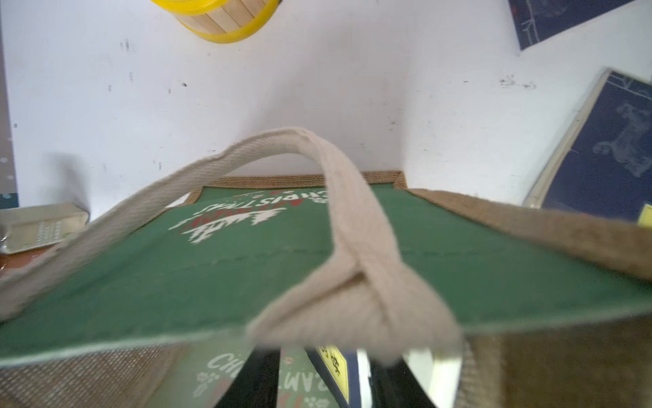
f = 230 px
[request] Exercise: find the lateral displacement from the fingertips to the bamboo steamer. In m, please.
[reply] Left: 0.11 m
[request] Along the gripper's pointing direction, would the bamboo steamer lie beyond a 0.54 m advance? (yes/no)
[reply] No
[request] How much up or down, in tool terms, separates the jaws' aim from the bamboo steamer? In m, please.
[reply] Up: 0.14 m
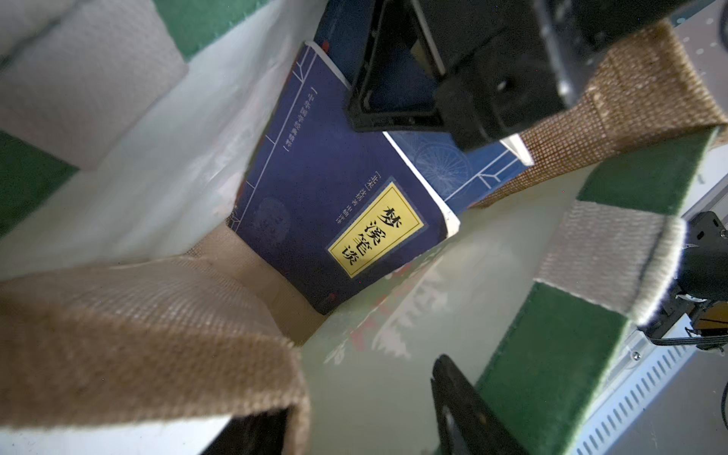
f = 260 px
[request] Exercise: find the lateral displacement from the fingertips to the yellow label. In m, please.
[reply] Right: 0.02 m
[request] Along the gripper's pointing direction, would the yellow label lie beyond a 0.05 m advance? (yes/no)
[reply] Yes
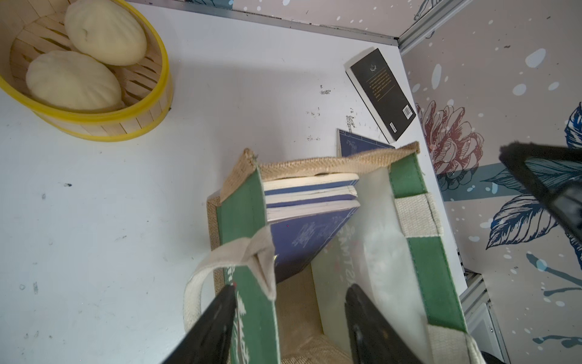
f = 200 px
[request] Along the gripper's pointing direction, would the white handle strap seen at <247, 252> lie beyond a 0.043 m advance? (yes/no)
[reply] No
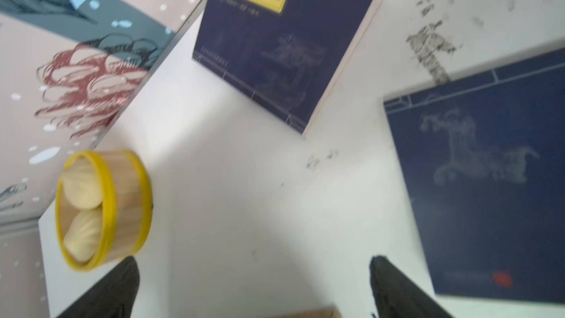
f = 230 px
[request] Along the gripper's pointing direction, would the navy book seen at <287, 13> lie beyond a 0.12 m advance? (yes/no)
[reply] Yes
